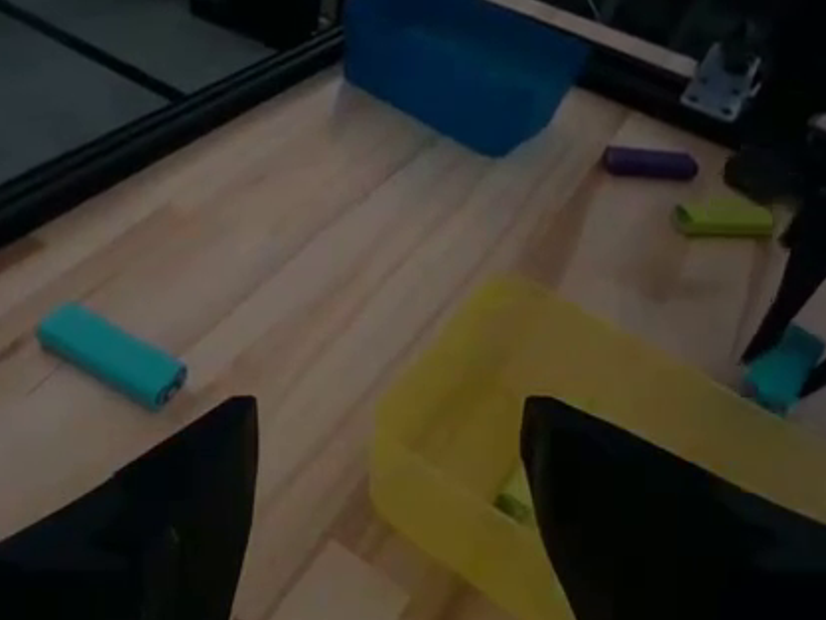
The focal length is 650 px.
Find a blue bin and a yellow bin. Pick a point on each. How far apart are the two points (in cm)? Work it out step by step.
Blue bin: at (475, 68), depth: about 48.7 cm
Yellow bin: at (519, 348), depth: about 33.5 cm
Difference across the image: about 20.5 cm
Depth difference = 48.7 - 33.5 = 15.2 cm
Distance = sqrt(difference across the image^2 + depth difference^2) = sqrt(20.5^2 + 15.2^2) = 25.5 cm
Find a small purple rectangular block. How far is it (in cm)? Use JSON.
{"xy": [630, 161], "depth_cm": 52.6}
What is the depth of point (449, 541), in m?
0.263
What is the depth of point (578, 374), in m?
0.323
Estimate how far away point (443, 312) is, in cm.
39.0
